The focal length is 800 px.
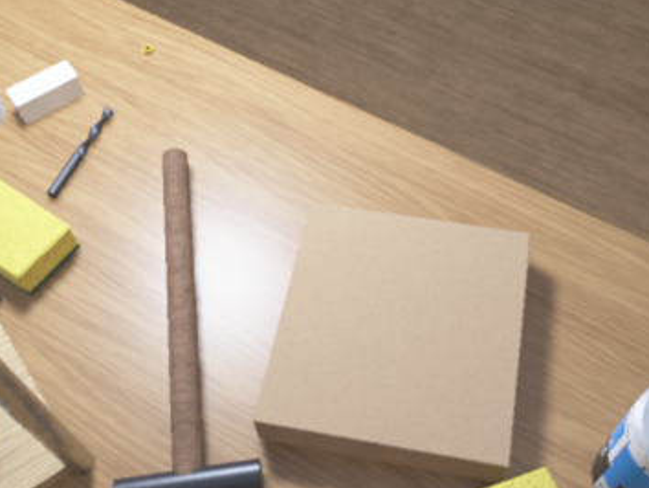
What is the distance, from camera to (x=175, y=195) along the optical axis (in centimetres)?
73.3

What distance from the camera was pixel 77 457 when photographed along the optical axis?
0.594 metres

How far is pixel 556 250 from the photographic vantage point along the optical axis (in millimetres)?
710

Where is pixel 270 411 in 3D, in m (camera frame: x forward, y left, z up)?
(0.599, 0.041, -0.127)

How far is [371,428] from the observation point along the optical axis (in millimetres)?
588

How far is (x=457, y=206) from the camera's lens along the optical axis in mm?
741

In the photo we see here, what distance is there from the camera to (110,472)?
622 mm

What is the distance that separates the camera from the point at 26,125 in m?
0.822

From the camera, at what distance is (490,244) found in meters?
0.669

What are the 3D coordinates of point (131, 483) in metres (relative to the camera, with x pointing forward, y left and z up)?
(0.591, 0.144, -0.178)

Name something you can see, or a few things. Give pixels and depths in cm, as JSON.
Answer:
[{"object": "sponge", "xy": [13, 235], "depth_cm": 70.6}]
